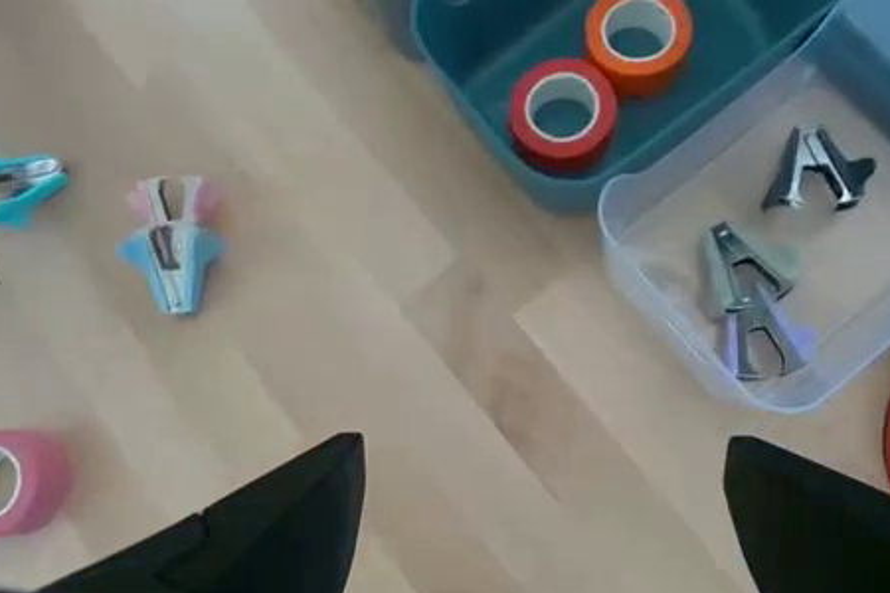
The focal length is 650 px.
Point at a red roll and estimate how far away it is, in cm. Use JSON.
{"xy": [562, 80], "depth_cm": 37.4}
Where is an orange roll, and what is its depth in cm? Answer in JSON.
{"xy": [641, 76], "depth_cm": 36.7}
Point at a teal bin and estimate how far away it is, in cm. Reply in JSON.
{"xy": [483, 38], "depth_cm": 38.6}
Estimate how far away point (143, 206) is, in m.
0.399
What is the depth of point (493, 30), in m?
0.388
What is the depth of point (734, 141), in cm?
38.0
